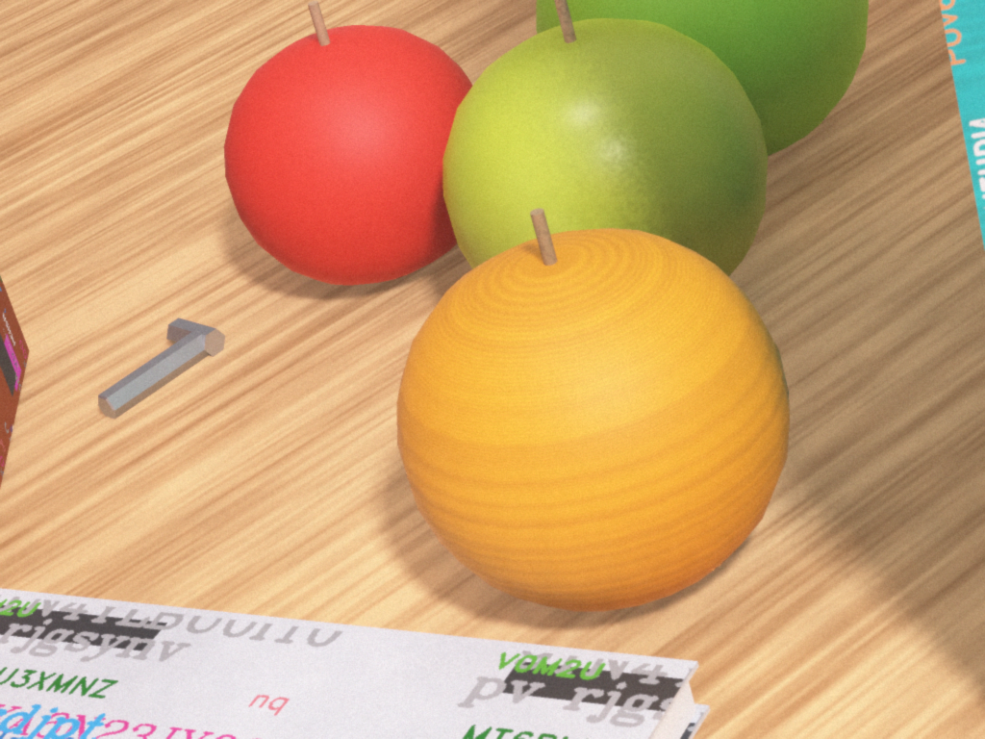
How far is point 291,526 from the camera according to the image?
0.550 meters

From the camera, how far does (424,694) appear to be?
1.540 ft

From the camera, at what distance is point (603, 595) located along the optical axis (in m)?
0.474

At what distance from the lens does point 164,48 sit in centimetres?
80.6

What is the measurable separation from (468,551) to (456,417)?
2.7cm

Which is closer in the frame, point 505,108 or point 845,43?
point 505,108

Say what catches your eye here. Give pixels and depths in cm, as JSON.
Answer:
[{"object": "hex key", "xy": [163, 366], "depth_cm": 61.5}]

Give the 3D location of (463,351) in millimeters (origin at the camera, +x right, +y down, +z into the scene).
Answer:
(-5, -3, 468)

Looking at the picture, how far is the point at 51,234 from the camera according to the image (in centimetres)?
70.8

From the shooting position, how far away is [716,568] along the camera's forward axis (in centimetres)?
49.9

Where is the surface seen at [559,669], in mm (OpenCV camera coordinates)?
(12, 52, 466)

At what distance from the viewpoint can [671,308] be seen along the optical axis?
1.526 ft

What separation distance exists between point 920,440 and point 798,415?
29 millimetres

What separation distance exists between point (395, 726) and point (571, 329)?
0.245 feet

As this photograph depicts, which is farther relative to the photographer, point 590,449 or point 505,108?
point 505,108

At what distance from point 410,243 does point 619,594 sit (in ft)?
0.518

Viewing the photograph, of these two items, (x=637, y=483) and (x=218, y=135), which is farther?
(x=218, y=135)

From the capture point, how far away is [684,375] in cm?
46.0
